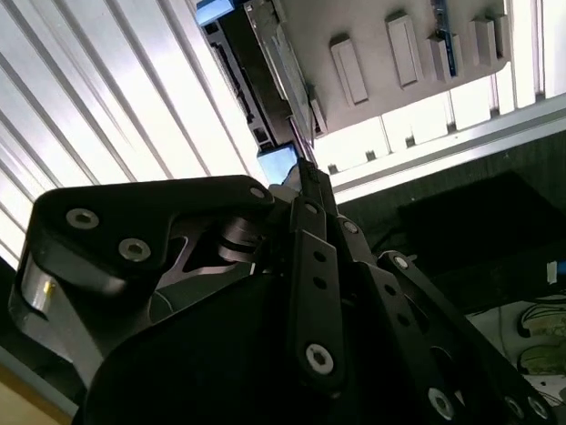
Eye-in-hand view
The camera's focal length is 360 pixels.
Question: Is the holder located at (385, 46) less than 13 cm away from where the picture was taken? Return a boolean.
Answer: false

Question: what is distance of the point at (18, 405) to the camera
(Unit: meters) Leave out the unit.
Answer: 0.667

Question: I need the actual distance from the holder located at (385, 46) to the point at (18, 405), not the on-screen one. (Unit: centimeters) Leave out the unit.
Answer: 84.6

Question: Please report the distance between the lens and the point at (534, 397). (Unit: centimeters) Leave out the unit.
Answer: 8.5

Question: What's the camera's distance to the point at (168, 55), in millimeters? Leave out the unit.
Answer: 312

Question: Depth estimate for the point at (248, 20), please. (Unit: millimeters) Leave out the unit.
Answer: 158

